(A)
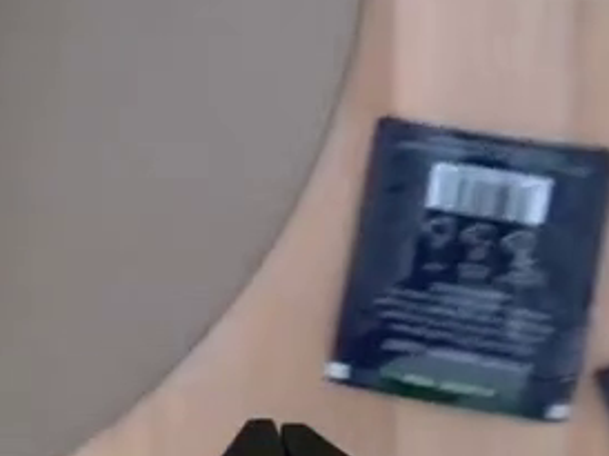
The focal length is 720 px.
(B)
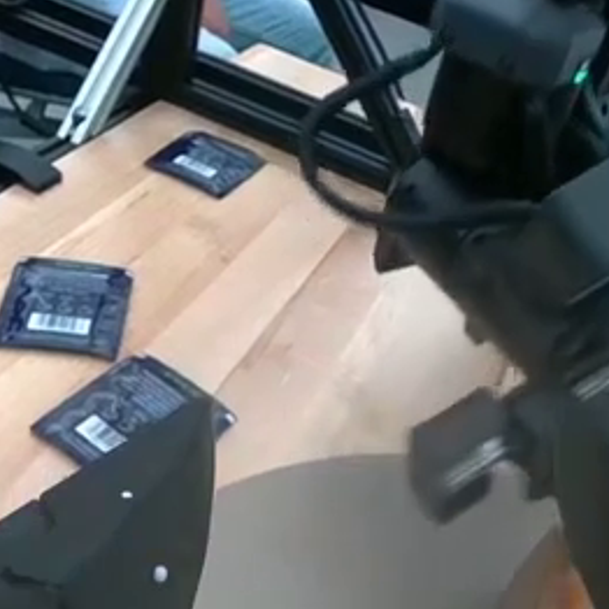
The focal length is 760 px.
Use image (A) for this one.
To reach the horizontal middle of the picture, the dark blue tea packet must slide left.
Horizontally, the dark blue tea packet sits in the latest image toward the left.
